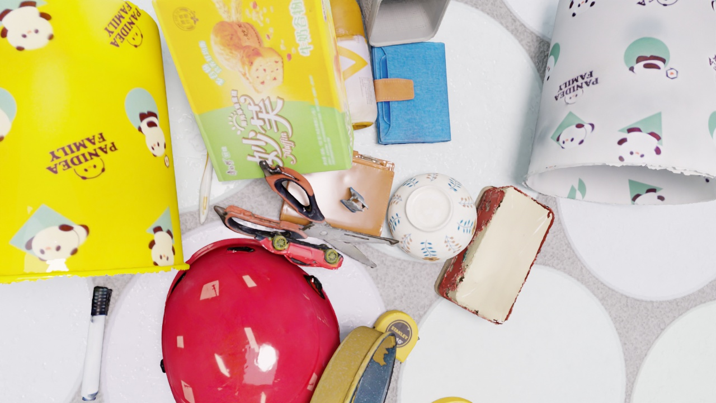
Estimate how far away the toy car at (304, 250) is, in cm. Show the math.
Opposite edges: (254, 237), (342, 263)
Physical span ≈ 10.6 cm
Span in pixels = √((342 - 254)² + (263 - 237)²) = 92 px
Focal length ≈ 510 px
Distance = focal length · physical span / span in pixels = 510 · 10.6 / 92 = 58.8 cm
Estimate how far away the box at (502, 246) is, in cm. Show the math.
Opposite edges: (523, 192), (465, 309)
Physical span ≈ 17.0 cm
Span in pixels = √((523 - 465)² + (309 - 192)²) = 131 px
Distance = focal length · physical span / span in pixels = 510 · 17.0 / 131 = 66.2 cm
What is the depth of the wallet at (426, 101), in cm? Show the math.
Opposite edges: (412, 43), (412, 143)
Physical span ≈ 13.0 cm
Span in pixels = 143 - 43 = 100 px
Distance = focal length · physical span / span in pixels = 510 · 13.0 / 100 = 66.3 cm
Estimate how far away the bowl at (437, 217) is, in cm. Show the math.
Opposite edges: (386, 217), (477, 217)
Physical span ≈ 11.1 cm
Span in pixels = 477 - 386 = 91 px
Distance = focal length · physical span / span in pixels = 510 · 11.1 / 91 = 62.2 cm
